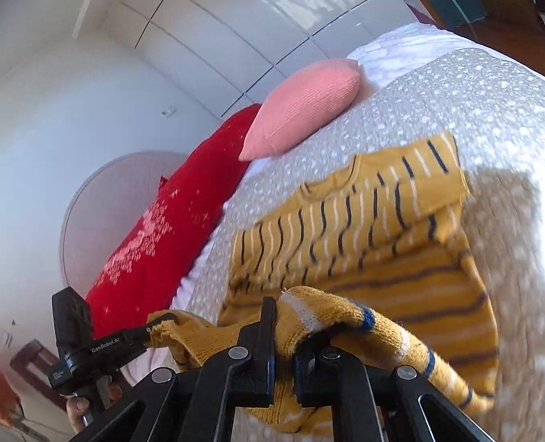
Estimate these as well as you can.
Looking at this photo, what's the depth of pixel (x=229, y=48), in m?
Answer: 1.811
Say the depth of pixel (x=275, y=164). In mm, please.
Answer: 707
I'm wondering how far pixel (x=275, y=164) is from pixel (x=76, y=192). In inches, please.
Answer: 55.3
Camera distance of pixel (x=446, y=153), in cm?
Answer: 22.9
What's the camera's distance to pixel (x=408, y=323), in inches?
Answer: 6.7
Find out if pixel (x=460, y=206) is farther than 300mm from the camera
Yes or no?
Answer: No.
